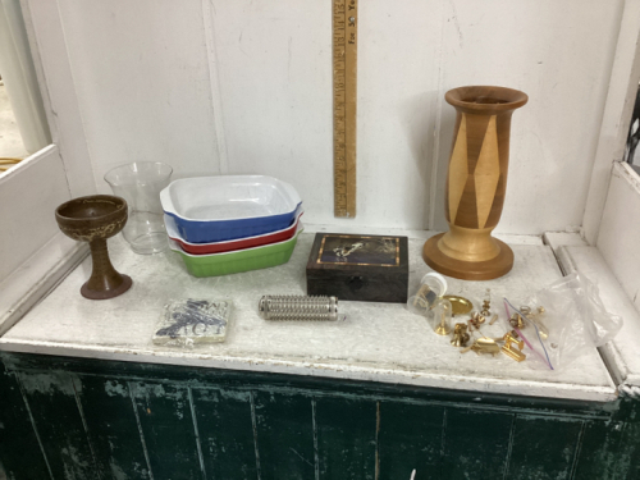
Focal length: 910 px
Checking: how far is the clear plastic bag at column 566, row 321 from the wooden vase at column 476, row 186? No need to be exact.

20 centimetres.

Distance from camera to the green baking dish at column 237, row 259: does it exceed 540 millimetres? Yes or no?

Yes.

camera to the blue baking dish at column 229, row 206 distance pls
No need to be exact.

124 centimetres.

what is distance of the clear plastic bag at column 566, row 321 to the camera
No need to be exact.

106 centimetres.

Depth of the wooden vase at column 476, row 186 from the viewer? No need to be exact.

112 centimetres.

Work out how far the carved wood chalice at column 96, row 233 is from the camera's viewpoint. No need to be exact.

109 centimetres.

